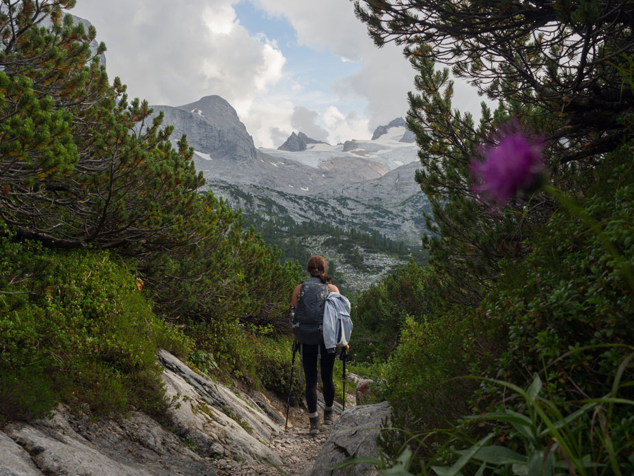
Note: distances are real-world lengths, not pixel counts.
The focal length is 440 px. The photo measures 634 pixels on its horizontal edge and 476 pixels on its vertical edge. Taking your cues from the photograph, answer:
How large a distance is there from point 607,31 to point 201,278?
350 inches

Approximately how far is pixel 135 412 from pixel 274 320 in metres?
9.30

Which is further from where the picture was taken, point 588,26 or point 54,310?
point 54,310

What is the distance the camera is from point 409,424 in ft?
10.6

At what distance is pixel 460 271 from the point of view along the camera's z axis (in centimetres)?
677

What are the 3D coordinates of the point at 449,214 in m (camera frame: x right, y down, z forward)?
(2.02, -0.35, 6.67)

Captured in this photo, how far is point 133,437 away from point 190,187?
4.93 m

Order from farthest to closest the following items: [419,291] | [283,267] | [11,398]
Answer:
1. [419,291]
2. [283,267]
3. [11,398]

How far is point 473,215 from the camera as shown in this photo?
623cm

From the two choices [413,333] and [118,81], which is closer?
[118,81]

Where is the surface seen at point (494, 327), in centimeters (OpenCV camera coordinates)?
(112, 56, 269)

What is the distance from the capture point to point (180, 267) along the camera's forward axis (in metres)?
9.97

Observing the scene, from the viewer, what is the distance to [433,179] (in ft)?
22.1

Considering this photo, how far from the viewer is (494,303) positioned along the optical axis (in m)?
3.21

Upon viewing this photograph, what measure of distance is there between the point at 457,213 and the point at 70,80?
5.60 meters

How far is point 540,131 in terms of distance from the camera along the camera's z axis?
517 cm

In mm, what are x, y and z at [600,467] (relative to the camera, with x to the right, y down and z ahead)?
(967, 781, 1420)

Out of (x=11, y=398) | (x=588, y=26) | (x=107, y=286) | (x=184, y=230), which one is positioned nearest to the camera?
(x=588, y=26)

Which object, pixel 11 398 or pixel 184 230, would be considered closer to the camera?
pixel 11 398

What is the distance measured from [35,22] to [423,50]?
5.04 m

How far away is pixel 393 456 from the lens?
2951 mm

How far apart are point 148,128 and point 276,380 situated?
6571 millimetres

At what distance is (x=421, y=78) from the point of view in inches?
248
